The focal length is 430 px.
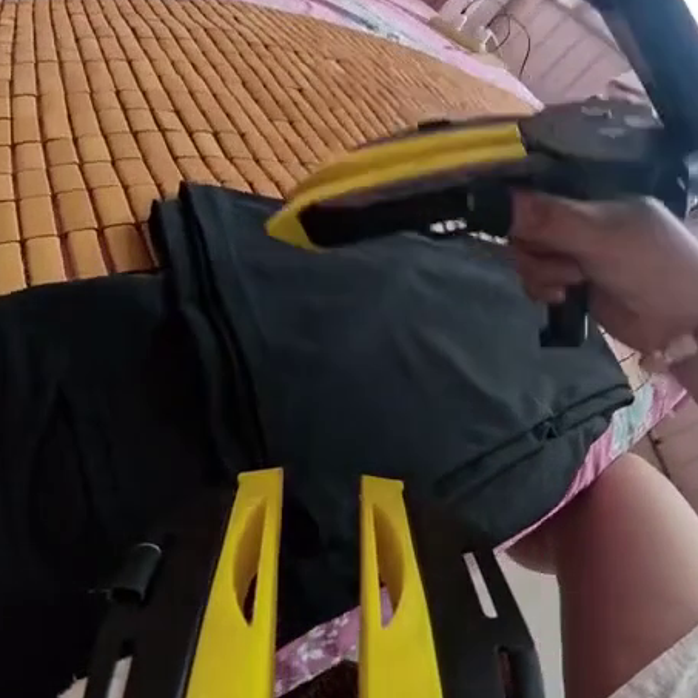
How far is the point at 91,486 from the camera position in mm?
191

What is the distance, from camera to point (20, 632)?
0.14 meters

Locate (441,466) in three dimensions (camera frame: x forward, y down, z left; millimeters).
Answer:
(315, 86, -70)

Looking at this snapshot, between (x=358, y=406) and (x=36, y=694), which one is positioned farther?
(x=358, y=406)

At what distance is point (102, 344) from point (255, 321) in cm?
10.1

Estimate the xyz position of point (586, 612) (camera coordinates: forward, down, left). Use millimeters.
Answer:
(376, 270, -270)

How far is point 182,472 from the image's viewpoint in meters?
0.22

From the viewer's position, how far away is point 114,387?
0.23 m

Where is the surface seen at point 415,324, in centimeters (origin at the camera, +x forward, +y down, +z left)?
(37.4, -2.2, -5.6)

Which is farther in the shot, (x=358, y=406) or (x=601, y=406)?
(x=601, y=406)

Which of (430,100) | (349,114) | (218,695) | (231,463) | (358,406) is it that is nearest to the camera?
(218,695)

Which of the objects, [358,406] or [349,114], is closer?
[358,406]

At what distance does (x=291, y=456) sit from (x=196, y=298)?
12.5cm

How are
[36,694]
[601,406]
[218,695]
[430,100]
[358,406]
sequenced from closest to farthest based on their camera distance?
[218,695]
[36,694]
[358,406]
[601,406]
[430,100]

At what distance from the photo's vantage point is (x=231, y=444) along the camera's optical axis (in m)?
0.24

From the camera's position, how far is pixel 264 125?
1.638 feet

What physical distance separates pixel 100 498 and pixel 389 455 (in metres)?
0.19

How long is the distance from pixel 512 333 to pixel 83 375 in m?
0.39

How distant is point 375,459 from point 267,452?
3.06 inches

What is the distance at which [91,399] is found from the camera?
0.21 metres

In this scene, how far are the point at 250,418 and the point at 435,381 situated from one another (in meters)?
0.16

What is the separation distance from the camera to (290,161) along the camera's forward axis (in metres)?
0.48

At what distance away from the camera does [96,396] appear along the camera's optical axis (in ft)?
0.71
